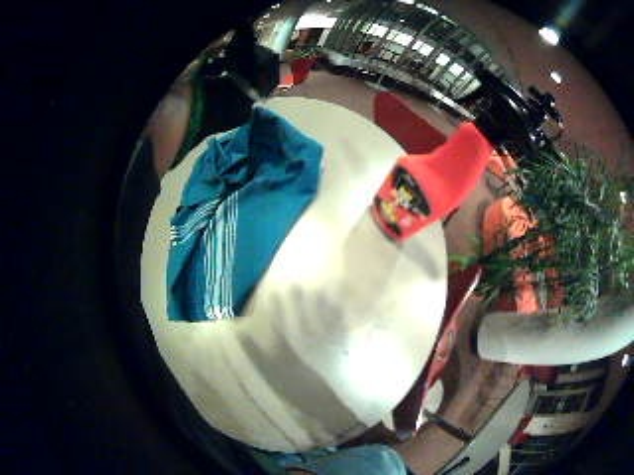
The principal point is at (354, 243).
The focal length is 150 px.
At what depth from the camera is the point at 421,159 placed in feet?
0.552

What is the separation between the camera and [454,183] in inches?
6.13

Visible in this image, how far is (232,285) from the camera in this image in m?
0.186

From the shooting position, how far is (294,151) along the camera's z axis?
0.214m

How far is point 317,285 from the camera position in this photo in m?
0.229

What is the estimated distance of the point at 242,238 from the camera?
0.209 meters

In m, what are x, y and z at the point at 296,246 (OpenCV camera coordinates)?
(-0.097, 0.006, 0.240)

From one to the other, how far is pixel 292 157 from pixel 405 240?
10.10 inches

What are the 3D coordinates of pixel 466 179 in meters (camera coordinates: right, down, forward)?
(0.138, -0.079, 0.147)

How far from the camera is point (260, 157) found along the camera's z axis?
23.6 centimetres

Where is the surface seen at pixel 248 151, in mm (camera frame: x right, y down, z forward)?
(-196, -169, 209)

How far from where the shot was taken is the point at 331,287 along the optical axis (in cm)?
23.3

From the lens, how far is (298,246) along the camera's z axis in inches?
9.49
